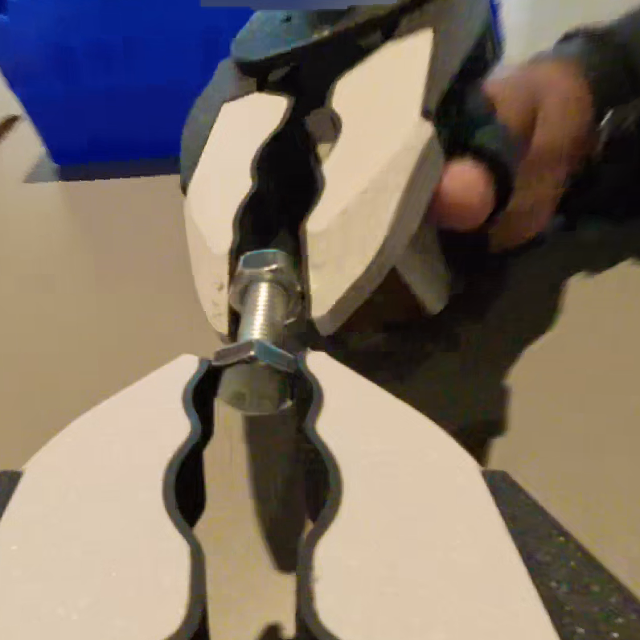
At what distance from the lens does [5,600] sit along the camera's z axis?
68 mm

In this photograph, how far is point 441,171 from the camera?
0.552 feet

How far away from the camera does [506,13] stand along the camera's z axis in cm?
55.7

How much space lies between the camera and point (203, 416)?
114 mm

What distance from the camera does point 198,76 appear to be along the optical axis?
0.386m
